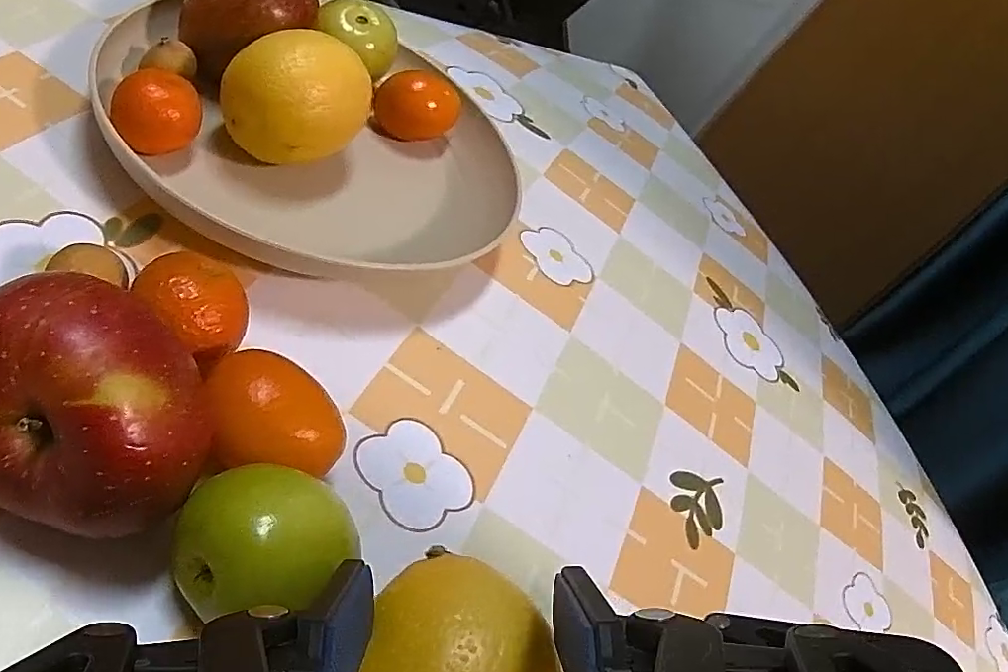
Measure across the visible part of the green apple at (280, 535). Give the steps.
True span ≈ 4.4 cm
Edges: (172, 549), (354, 526)
Apparent span = √((354 - 172)² + (549 - 526)²) = 183 px
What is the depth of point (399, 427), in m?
0.25
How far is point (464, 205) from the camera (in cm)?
33.4
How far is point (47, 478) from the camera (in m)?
0.15
